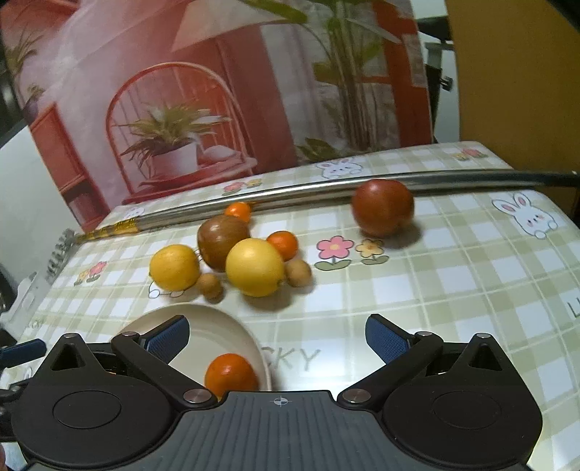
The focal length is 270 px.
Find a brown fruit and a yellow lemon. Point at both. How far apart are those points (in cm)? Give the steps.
Brown fruit: pixel (383, 205), depth: about 26.1 cm
Yellow lemon: pixel (254, 265), depth: about 25.0 cm
Gap in the image plane: about 14.2 cm
Depth gap = 26.1 - 25.0 = 1.1 cm
Total distance = sqrt(gap in the image plane^2 + depth gap^2) = sqrt(14.2^2 + 1.1^2) = 14.2 cm
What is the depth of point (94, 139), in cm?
64.1
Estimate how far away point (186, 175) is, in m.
0.74
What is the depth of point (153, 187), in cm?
76.7
